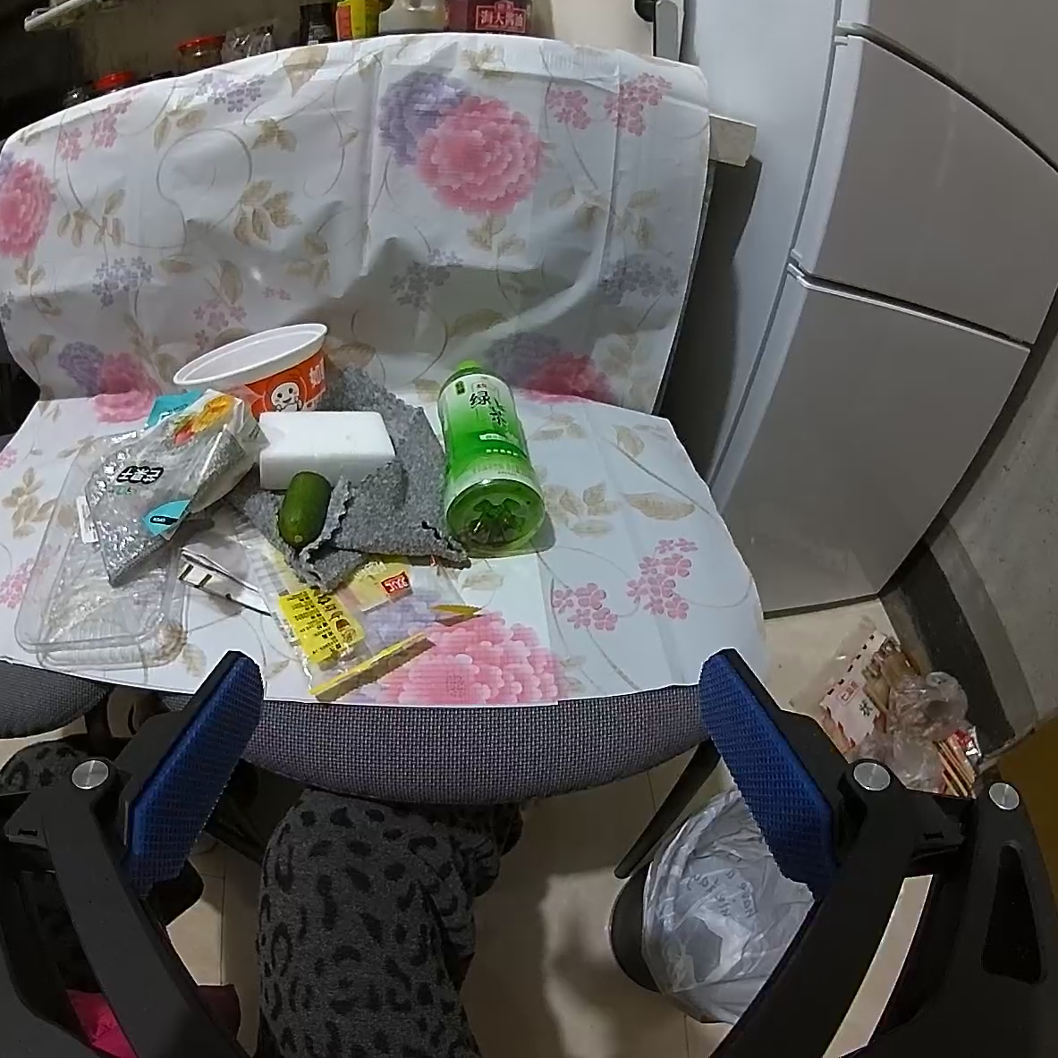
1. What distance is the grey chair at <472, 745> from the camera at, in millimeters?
286
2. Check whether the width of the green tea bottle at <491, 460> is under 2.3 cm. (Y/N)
N.
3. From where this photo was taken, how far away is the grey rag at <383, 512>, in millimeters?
364
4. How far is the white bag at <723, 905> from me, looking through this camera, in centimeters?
41
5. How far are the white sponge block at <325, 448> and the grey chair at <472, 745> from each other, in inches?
9
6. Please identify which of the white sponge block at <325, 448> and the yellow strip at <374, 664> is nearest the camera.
yellow strip
